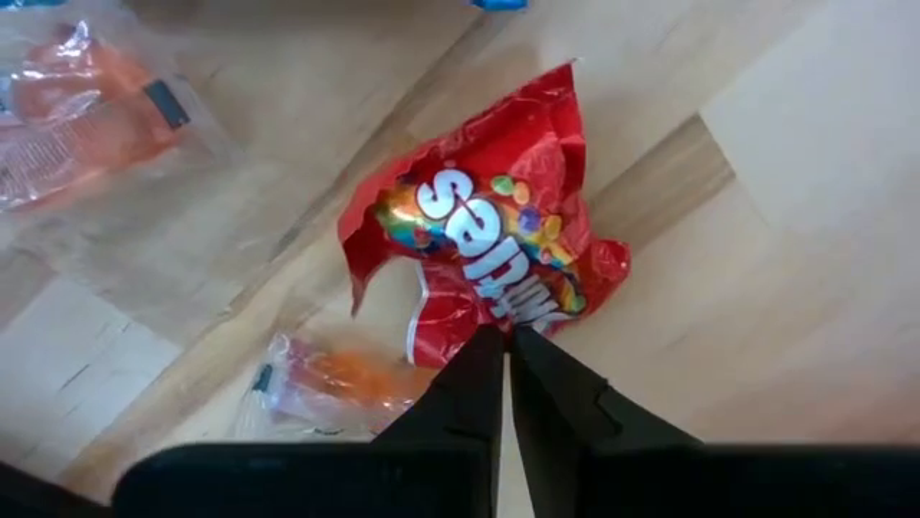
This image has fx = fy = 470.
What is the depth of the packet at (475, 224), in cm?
9.2
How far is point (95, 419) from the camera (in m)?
0.129
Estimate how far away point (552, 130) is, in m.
0.084
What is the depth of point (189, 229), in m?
0.108
